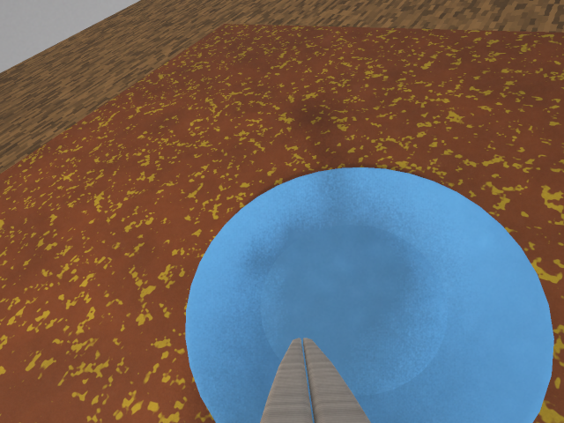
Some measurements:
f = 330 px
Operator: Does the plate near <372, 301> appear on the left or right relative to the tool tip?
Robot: right
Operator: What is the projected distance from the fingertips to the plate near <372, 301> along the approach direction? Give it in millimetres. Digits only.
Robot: 77
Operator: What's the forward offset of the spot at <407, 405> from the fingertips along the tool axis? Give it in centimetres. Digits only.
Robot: 2.4
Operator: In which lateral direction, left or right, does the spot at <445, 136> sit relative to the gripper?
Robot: right
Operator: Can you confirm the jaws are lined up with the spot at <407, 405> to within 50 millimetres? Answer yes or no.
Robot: no
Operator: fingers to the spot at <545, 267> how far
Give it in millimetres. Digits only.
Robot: 181
